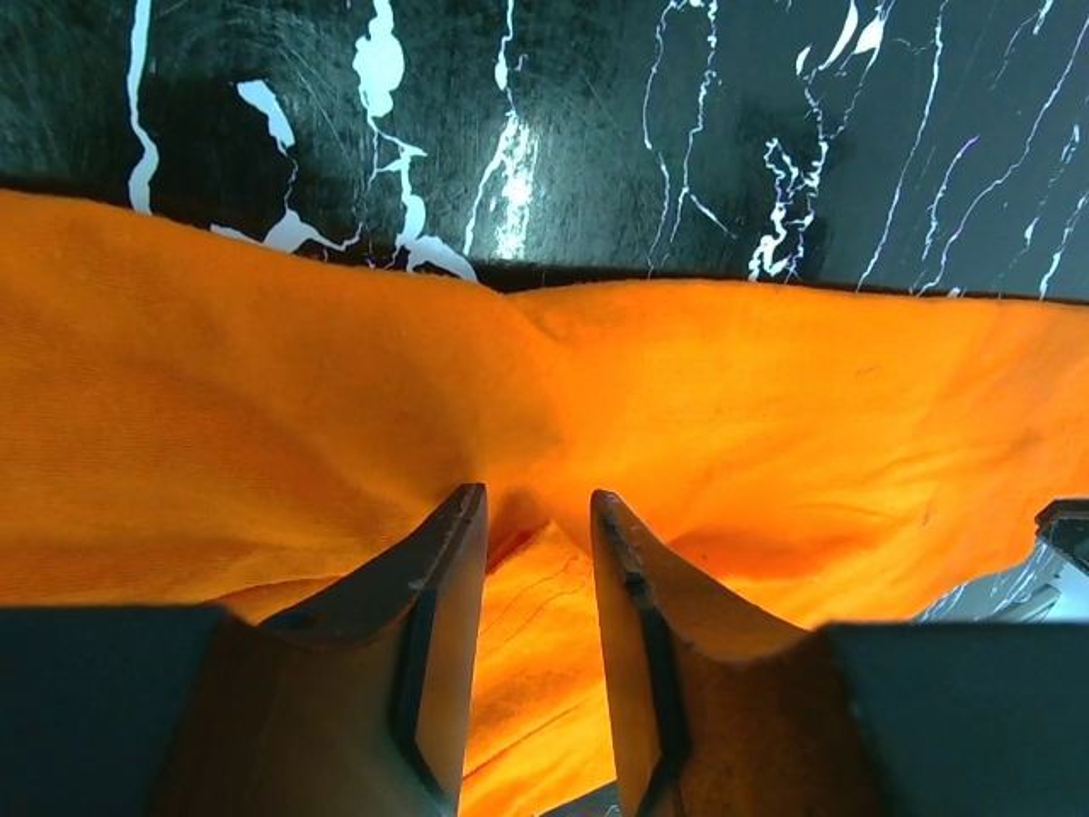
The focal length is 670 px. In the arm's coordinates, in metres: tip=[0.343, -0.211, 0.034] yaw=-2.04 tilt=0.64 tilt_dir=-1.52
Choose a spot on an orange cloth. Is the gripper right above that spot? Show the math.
Orange cloth: at (232, 417)
Where the gripper would land: (515, 476)
Gap right in the image ≈ -0.055 m
Gap up in the image ≈ 0.034 m
Image right, in the arm's axes = (cos(yaw), sin(yaw)) = (cos(-2.04), sin(-2.04)) = (-0.452, -0.892)
Image up, in the arm's axes = (-sin(yaw), cos(yaw)) = (0.892, -0.452)
Move = gap right * image right + gap up * image up = -0.055 * (-0.452, -0.892) + 0.034 * (0.892, -0.452) = (0.055, 0.034) m
New position = tip + move = (0.343, -0.211) + (0.055, 0.034) = (0.398, -0.177) m
Length of the move = sqrt(0.055^2 + 0.034^2) = 0.065 m
Lined up (within 0.02 m)? 0.065 >= 0.02, so no
